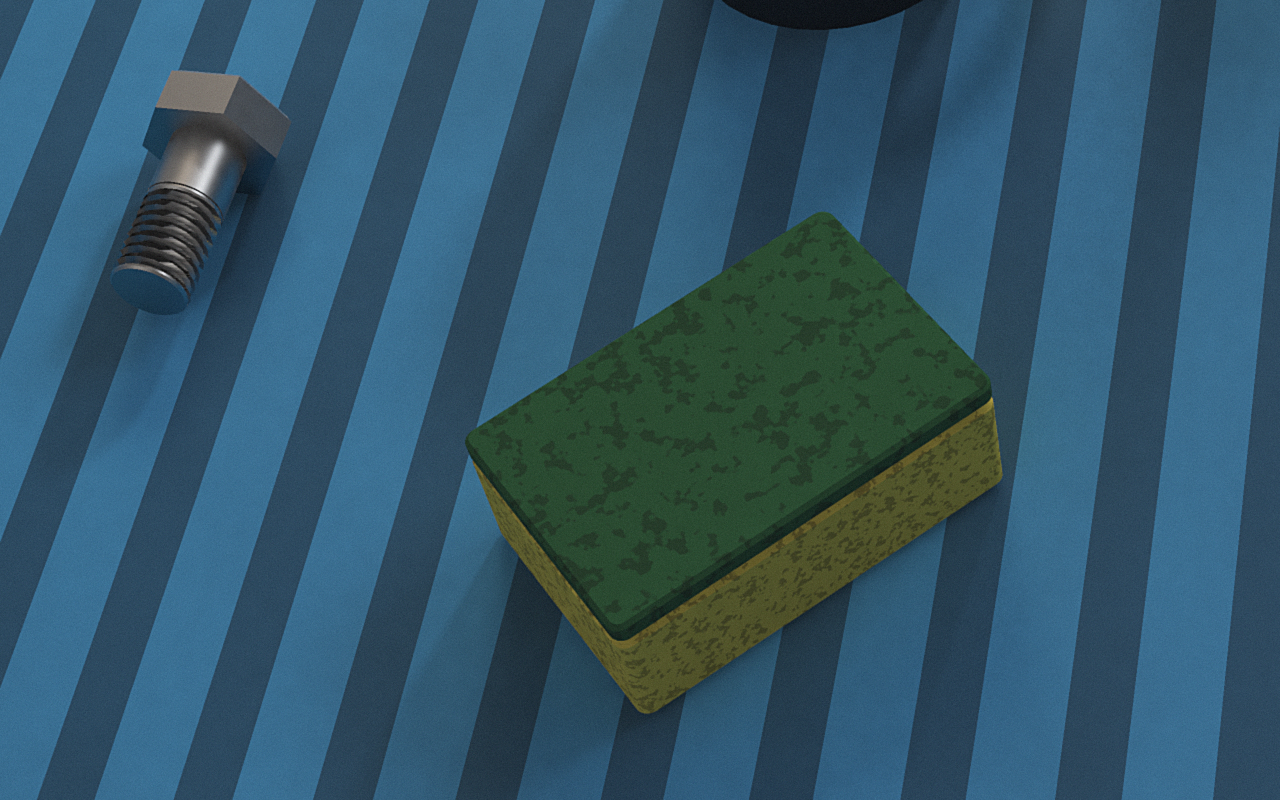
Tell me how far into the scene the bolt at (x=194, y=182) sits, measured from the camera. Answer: It's about 666 mm away.
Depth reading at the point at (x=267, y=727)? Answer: Depth: 604 mm.
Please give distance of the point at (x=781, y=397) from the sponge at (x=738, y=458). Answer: Just about 17 mm.
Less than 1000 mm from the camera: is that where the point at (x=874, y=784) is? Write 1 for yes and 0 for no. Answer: 1
